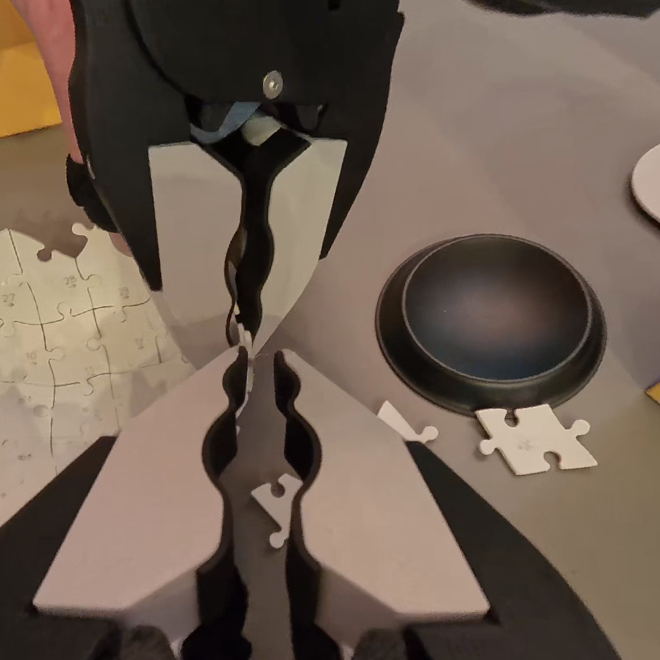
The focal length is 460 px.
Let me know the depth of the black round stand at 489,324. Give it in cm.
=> 19.9 cm
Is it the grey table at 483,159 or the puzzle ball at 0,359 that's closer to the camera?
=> the puzzle ball
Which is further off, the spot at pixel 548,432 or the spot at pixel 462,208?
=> the spot at pixel 462,208
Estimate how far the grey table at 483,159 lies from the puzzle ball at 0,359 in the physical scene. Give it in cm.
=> 25.0 cm
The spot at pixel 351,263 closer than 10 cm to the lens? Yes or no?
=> no
